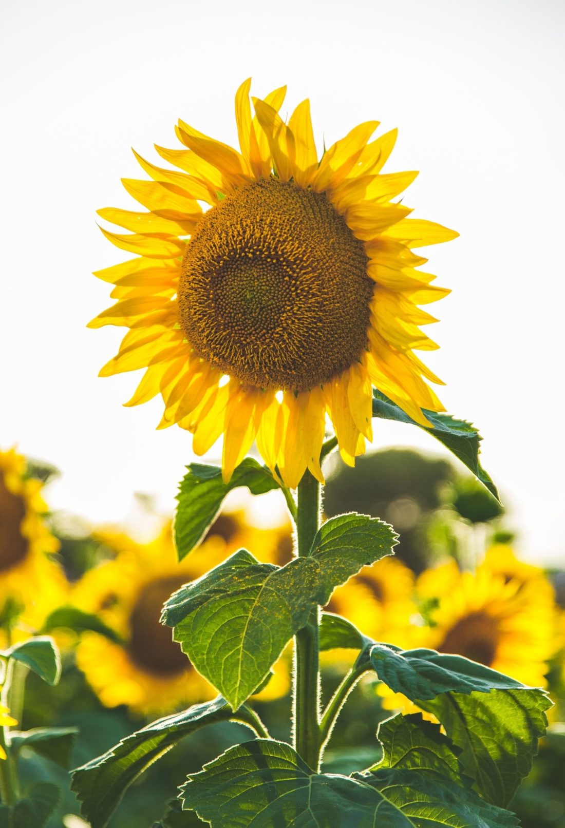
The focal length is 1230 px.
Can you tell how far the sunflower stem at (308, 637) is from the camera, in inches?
It's 28.9 in away.

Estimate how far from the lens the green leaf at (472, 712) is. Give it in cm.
Depth: 76.7 cm.

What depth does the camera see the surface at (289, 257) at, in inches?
About 29.6 in.

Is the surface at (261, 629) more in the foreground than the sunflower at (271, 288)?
yes

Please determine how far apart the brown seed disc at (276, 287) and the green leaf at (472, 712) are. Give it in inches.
Just about 11.5 in.

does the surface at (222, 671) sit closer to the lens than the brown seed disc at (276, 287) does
yes

